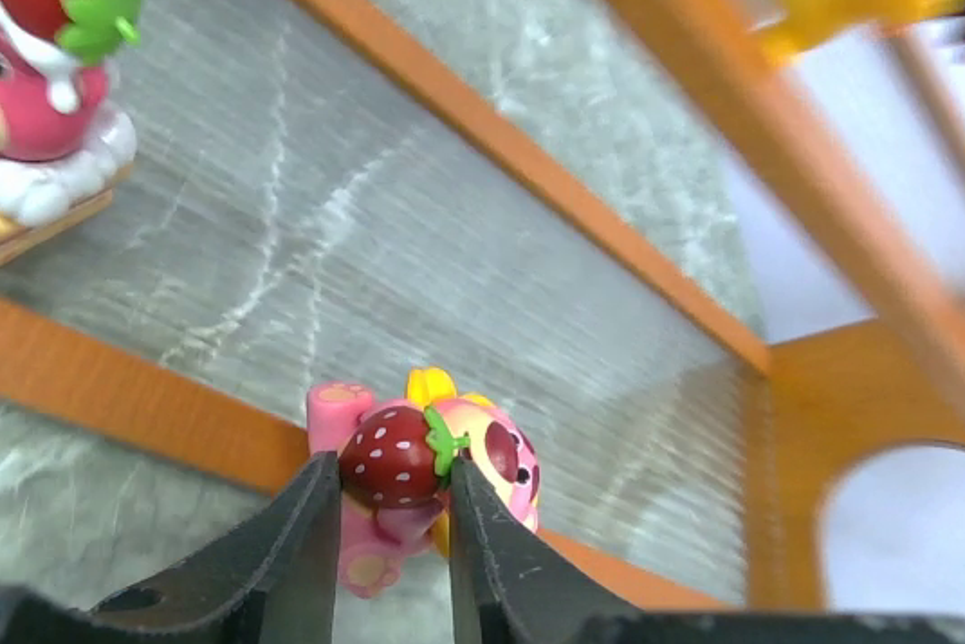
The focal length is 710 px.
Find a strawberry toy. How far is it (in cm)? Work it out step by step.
Pixel: (395, 464)
Endpoints: (367, 504), (435, 410)
Apparent size = sqrt((435 - 367)**2 + (504 - 410)**2) = 116 px
Real size ~ 2.4 cm
Distance = focal length * real size / apparent size = 710 * 2.4 / 116 = 14.7 cm
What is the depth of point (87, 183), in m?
0.14
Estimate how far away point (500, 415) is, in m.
0.17
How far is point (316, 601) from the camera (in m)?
0.10
